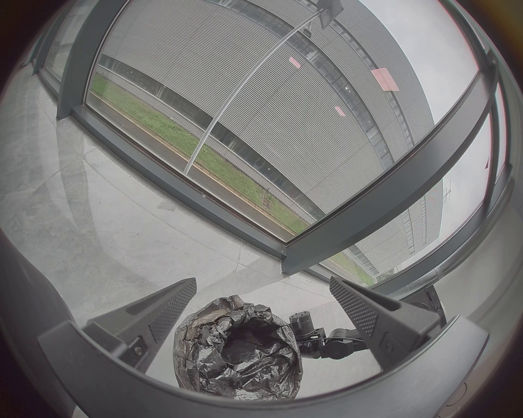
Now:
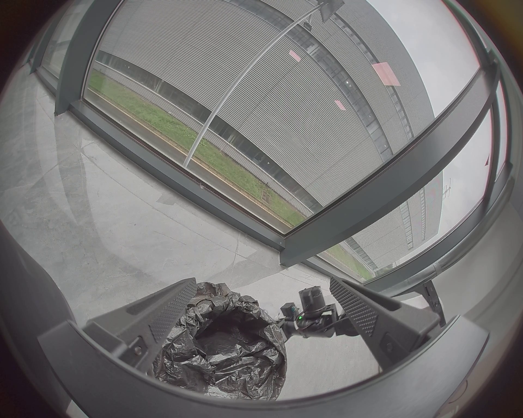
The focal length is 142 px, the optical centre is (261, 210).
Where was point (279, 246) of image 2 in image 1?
[280, 255]
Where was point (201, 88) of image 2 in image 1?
[202, 95]
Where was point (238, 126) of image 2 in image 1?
[239, 132]
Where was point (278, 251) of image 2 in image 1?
[279, 260]
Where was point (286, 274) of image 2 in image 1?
[288, 282]
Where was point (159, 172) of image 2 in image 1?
[159, 180]
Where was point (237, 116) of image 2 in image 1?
[238, 124]
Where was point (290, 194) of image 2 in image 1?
[291, 201]
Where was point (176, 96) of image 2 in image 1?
[177, 103]
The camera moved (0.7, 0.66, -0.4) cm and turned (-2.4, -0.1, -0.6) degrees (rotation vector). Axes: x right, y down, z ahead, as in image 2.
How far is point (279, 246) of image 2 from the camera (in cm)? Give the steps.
In image 1: (280, 255)
Lens distortion: small
With the camera's turn undone = (280, 255) rotated by (2.4, 0.1, 0.6) degrees = (280, 249)
Parallax in y = 249 − 246 = 3 px, too small to triangulate
Depth ≈ 72.2 cm
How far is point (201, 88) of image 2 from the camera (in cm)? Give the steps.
In image 1: (202, 95)
Lens distortion: too large to triangulate
Depth ≈ 35.6 cm
